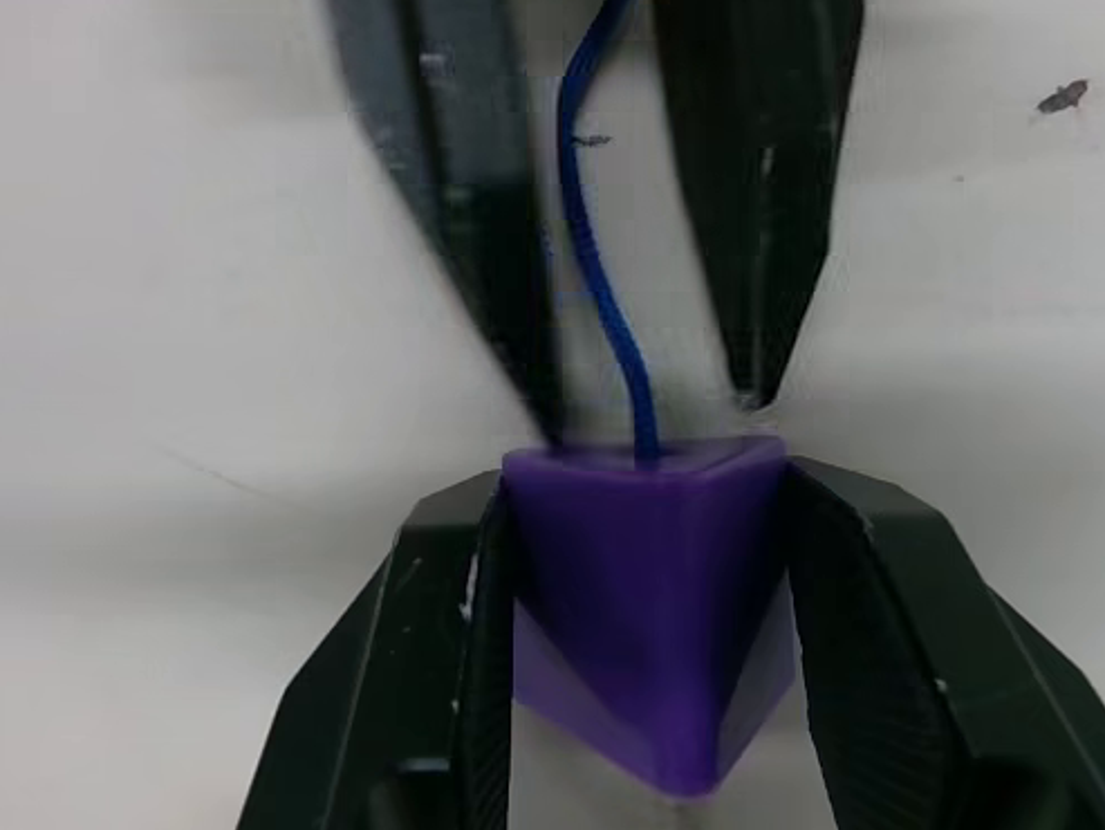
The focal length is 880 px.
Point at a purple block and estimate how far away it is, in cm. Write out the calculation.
Position in the image: (655, 642)
Edge pixels: (644, 466), (663, 791)
Span in the image = sqrt((663 - 644)^2 + (791 - 466)^2) = 326 px
True span ≈ 3.1 cm
Distance from the camera = focal length * true span / span in the image = 880 * 3.1 / 326 = 8.4 cm
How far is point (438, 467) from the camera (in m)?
0.10
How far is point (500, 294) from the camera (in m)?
0.09
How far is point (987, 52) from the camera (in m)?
0.11
